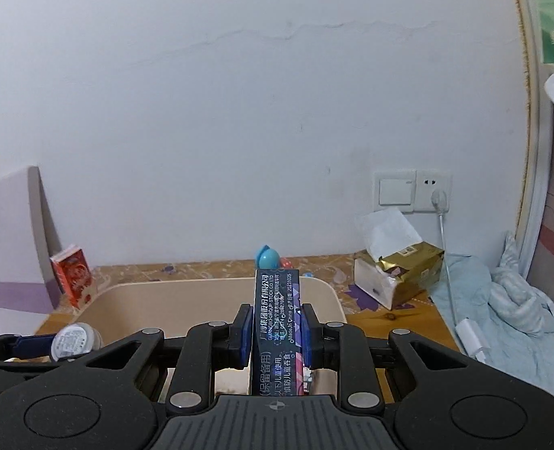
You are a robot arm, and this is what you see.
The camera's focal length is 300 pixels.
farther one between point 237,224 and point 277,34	Point 237,224
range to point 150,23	46.3 centimeters
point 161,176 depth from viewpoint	58.4 centimeters
